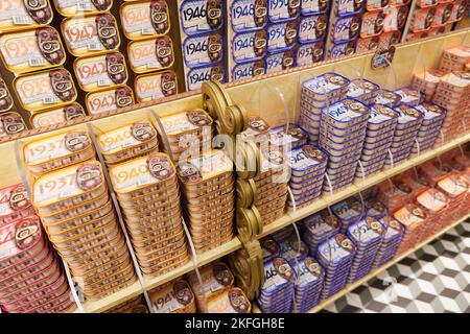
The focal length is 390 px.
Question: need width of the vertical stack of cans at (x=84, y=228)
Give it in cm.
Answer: Around 11.3 cm across.

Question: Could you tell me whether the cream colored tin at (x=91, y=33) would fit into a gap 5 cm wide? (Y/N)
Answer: N

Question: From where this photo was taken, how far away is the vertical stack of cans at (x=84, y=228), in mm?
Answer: Close to 650 mm.

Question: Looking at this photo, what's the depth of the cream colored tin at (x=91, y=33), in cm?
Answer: I'd say 72.7 cm.

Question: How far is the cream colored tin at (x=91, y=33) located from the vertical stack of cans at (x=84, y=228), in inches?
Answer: roughly 14.0 in

